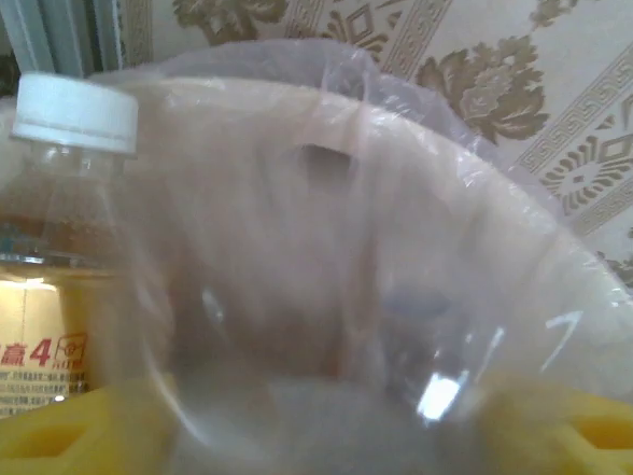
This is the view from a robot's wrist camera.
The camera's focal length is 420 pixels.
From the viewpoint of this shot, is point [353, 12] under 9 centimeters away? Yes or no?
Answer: no
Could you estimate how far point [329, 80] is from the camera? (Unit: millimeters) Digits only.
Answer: 164
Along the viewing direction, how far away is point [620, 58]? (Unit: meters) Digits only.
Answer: 0.177
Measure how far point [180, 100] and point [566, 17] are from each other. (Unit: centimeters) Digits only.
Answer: 15.9
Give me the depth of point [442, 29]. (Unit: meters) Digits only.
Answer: 0.190
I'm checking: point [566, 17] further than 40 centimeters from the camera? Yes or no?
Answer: no
